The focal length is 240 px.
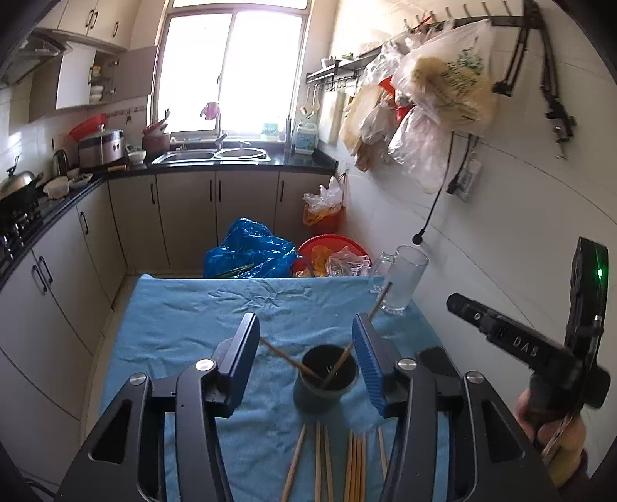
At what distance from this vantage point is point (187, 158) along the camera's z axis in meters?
1.254

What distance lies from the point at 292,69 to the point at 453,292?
6.121ft

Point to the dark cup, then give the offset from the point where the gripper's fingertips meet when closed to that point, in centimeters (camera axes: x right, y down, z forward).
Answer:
[326, 380], offset (2.7, 13.7, 16.8)

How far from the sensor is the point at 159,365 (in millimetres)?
331

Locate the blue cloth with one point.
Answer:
(185, 309)

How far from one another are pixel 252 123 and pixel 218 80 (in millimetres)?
470

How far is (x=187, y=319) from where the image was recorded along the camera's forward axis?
43.3 centimetres

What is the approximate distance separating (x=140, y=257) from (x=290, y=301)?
4.606 ft

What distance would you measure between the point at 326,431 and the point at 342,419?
0.119 ft

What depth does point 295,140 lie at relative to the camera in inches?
63.49

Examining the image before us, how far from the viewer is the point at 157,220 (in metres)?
1.262

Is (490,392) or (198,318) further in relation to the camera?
(198,318)

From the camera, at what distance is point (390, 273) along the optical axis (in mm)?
523

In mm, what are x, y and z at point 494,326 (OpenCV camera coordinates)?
(138, 51, 128)

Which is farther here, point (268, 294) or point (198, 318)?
point (268, 294)

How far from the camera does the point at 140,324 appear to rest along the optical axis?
388 millimetres

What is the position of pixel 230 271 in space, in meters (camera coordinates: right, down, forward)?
(-0.263, 0.048, 0.793)

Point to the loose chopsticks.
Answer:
(355, 463)

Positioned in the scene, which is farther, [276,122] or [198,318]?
[276,122]

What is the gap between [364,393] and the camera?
1.199 ft
